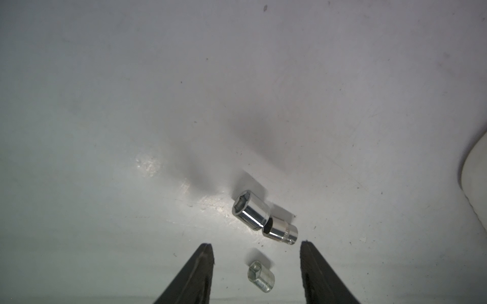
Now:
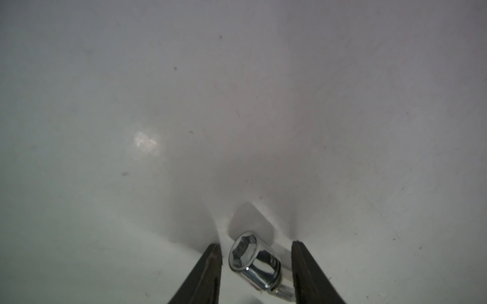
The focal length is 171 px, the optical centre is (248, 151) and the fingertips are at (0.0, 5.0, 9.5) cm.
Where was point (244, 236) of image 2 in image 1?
[242, 195]
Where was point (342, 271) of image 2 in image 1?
[323, 220]
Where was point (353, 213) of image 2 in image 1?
[320, 169]
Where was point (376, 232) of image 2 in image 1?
[342, 183]
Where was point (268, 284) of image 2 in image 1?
[262, 225]
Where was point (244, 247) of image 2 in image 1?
[242, 202]
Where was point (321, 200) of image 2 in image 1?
[293, 160]
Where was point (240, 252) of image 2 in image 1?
[240, 206]
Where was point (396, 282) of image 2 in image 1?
[371, 226]
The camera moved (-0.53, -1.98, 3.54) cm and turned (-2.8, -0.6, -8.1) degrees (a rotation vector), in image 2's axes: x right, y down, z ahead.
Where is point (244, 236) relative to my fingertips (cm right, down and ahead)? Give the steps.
In image 1: (242, 195)
Lens distortion: small
With the camera's turn undone = (242, 195) rotated by (2.8, 0.6, 8.1) degrees = (238, 185)
Shift in y = 185 - 236 = -51 px
Pixels from centre = 185 - 151 = 34 px
Depth = (focal length * move down - pixels from centre * move ahead) / shift = (171 * (-1.98) - 34 * 3.54) / (-51) = (-338.58 - 120.36) / (-51) = -458.94 / (-51) = 9.0 cm
Right of the camera ~ -0.2 cm
Down from the camera ~ 4.2 cm
Offset = (right, down, depth) - fingertips = (-0.2, 4.2, 9.0) - (0.0, 5.0, 9.5) = (-0.2, -0.8, -0.5) cm
Would closing now pinch that exact spot? yes
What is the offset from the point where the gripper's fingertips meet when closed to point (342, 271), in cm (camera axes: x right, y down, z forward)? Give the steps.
In image 1: (323, 220)
Lens distortion: small
With the camera's turn undone = (323, 220) rotated by (2.8, 0.6, 8.1) degrees = (314, 221)
Shift in y = 221 - 271 = -50 px
Pixels from centre = 221 - 151 = 70 px
Depth = (focal length * move down - pixels from centre * move ahead) / shift = (171 * (-1.98) - 70 * 3.54) / (-50) = (-338.58 - 247.8) / (-50) = -586.38 / (-50) = 11.7 cm
Right of the camera ~ 6.4 cm
Down from the camera ~ 7.7 cm
Offset = (right, down, depth) - fingertips = (6.4, 7.7, 11.7) - (0.0, 5.0, 9.5) = (6.4, 2.7, 2.2) cm
Would closing now pinch that exact spot? no
